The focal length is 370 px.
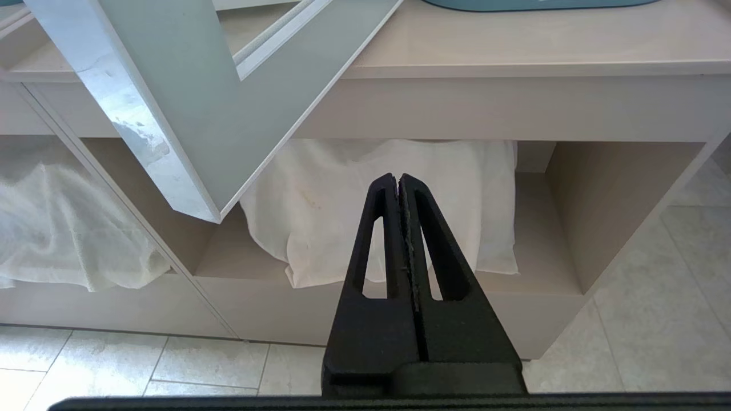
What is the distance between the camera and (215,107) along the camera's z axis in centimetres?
20.3

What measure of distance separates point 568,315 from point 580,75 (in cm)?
60.6

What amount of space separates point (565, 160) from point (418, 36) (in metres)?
0.564

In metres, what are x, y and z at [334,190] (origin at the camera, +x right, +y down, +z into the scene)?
(-0.061, -0.029, 0.674)

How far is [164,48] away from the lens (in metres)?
0.165

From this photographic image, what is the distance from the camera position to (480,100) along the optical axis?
40.3 centimetres

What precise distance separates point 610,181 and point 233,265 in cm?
76.5

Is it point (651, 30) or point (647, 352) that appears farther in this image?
point (647, 352)

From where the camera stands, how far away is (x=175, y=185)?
8.23 inches

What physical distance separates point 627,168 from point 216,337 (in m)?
1.095

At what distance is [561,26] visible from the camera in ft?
1.342

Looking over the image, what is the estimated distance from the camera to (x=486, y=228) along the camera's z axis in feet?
2.310

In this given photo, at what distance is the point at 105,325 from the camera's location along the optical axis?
109.7 centimetres

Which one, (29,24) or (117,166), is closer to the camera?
(29,24)

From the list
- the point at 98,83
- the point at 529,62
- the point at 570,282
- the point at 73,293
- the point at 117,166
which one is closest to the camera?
the point at 98,83

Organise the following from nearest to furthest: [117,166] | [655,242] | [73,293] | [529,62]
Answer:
[529,62] < [117,166] < [73,293] < [655,242]

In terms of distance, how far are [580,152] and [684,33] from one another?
0.386 m

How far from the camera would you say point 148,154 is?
0.636ft

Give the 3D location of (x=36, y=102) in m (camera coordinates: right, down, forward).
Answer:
(-0.422, -0.132, 0.466)

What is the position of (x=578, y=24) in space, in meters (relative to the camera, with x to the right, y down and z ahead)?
(0.236, -0.204, 0.411)

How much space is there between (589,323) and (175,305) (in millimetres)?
1172

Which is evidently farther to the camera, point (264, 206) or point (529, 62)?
point (264, 206)

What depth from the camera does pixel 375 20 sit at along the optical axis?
0.411m
